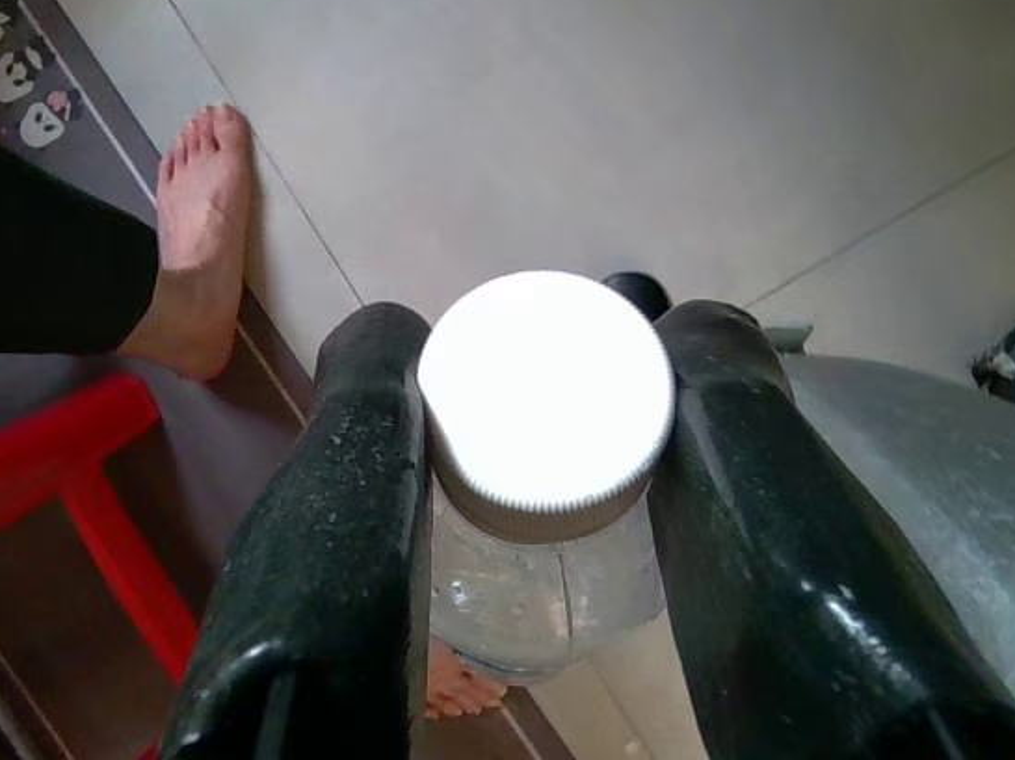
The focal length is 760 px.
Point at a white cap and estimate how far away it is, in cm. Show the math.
Position in the image: (545, 374)
Edges: (526, 271), (574, 535)
Apparent span = sqrt((574 - 526)^2 + (535 - 271)^2) = 268 px
True span: about 3.0 cm
Depth = focal length * true span / apparent span = 760 * 3.0 / 268 = 8.5 cm
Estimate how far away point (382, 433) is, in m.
0.070
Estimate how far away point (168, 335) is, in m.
0.603
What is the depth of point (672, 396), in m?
0.080
